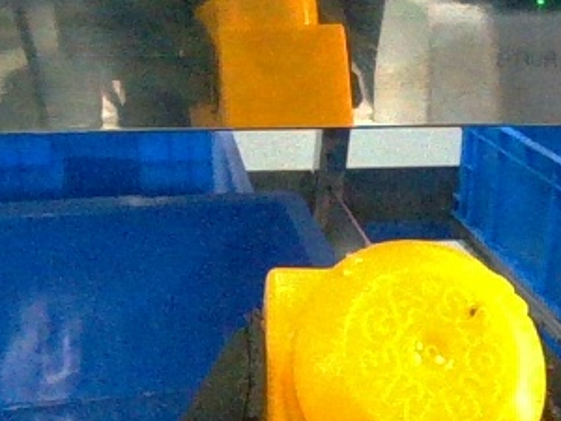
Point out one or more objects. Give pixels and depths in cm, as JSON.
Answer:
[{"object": "yellow block", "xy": [414, 369], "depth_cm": 7.0}]

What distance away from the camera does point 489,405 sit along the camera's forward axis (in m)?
0.07

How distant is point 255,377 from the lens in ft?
0.25

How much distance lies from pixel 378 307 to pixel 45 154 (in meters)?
0.98

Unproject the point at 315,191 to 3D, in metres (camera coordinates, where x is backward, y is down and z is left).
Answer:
(-1.055, -0.027, -0.049)

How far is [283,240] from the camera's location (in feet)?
1.82

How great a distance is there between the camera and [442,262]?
0.08 meters

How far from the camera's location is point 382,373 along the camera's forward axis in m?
0.07

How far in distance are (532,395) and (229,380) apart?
2.9 centimetres

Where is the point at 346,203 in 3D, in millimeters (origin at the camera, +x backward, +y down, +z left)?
(-1096, -11, -97)

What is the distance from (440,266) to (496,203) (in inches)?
36.02

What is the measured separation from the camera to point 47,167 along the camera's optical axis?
3.290 feet

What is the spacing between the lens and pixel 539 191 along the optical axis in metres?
0.83

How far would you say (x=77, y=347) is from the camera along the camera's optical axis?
592mm
